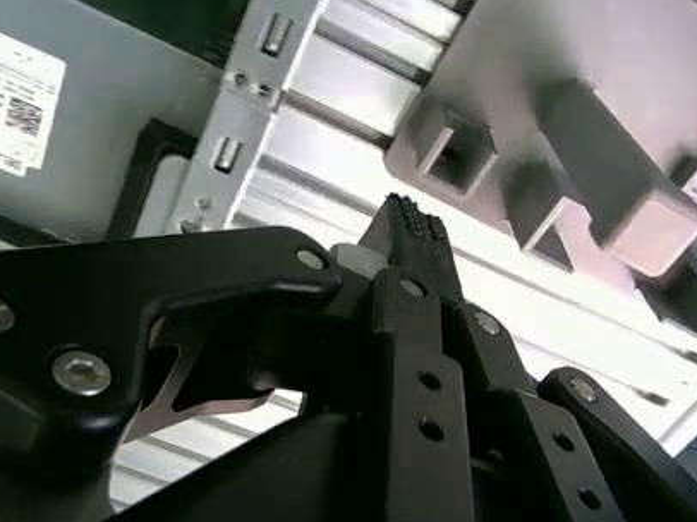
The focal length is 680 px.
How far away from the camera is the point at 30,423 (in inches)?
2.65

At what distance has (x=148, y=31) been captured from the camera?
0.198m

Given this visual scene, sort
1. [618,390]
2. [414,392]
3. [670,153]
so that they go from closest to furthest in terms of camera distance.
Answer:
1. [414,392]
2. [670,153]
3. [618,390]

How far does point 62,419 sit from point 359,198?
0.331m

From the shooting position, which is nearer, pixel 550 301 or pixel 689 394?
pixel 550 301

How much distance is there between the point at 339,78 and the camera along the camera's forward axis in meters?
0.359

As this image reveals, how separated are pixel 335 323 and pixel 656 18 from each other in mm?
295

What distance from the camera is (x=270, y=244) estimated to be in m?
0.114

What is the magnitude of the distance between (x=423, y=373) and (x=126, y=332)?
4.0 cm

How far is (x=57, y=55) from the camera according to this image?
201 millimetres

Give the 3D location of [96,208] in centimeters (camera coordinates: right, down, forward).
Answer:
(-8.3, -1.7, 22.5)

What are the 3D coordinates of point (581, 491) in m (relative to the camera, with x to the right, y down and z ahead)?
(0.029, 0.029, 0.084)

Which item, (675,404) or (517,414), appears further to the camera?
(675,404)

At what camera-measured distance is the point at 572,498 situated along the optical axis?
0.080 m

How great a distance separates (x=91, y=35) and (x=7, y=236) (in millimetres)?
73

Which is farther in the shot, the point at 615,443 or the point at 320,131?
the point at 320,131

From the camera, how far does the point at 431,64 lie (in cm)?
35.3

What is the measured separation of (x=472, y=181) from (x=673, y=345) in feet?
0.676

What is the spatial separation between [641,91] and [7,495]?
35.3cm

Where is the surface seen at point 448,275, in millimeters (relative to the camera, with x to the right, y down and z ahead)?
(21, 3, 140)

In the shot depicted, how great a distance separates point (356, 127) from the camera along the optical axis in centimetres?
37.4

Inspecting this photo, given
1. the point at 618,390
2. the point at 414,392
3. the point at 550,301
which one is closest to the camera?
the point at 414,392

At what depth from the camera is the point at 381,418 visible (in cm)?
8.2
